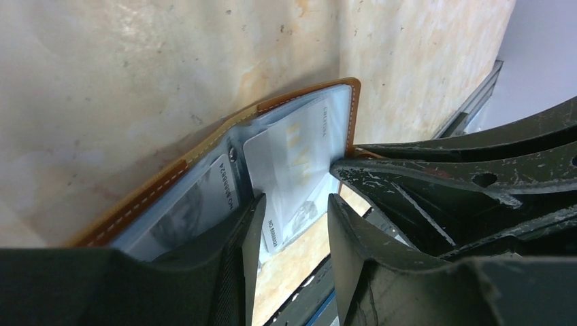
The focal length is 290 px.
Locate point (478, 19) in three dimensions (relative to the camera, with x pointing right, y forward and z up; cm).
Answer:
(22.3, 35.0, 17.3)

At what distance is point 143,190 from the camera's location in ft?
0.333

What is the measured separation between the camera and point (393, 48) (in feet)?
0.690

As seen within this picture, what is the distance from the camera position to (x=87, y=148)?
0.086 m

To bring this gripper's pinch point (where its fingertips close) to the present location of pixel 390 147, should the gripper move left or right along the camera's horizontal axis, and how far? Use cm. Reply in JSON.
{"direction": "right", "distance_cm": 5.6}

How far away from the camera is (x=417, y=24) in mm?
226

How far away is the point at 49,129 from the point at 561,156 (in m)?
0.176

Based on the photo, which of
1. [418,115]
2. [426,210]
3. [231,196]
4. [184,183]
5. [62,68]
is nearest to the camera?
[62,68]

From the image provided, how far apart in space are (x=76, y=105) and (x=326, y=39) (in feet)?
0.375

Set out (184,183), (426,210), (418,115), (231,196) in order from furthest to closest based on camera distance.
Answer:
1. (418,115)
2. (426,210)
3. (231,196)
4. (184,183)

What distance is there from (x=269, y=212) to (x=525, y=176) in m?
0.117

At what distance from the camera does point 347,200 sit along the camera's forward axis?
0.830ft

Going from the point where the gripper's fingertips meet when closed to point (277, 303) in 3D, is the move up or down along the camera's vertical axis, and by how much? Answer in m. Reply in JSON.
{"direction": "down", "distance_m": 0.089}

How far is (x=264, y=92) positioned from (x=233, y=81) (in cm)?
1.9

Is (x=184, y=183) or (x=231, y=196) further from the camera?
(x=231, y=196)

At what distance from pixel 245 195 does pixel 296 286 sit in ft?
0.437

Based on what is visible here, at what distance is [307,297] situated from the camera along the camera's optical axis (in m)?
0.263

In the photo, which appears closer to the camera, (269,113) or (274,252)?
(269,113)

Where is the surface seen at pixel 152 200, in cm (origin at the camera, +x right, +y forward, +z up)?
(-4.9, 10.2, -1.3)

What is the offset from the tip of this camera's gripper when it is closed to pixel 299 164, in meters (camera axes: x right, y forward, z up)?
(0.003, 0.010, 0.019)

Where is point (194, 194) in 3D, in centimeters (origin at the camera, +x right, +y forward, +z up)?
(-3.7, 11.0, -1.2)

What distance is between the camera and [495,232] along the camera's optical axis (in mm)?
138

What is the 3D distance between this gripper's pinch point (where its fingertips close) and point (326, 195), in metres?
0.053

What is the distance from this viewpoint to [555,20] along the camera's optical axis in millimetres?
492

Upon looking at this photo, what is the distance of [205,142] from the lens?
0.116 m

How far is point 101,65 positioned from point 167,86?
0.020 m

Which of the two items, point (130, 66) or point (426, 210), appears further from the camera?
point (426, 210)
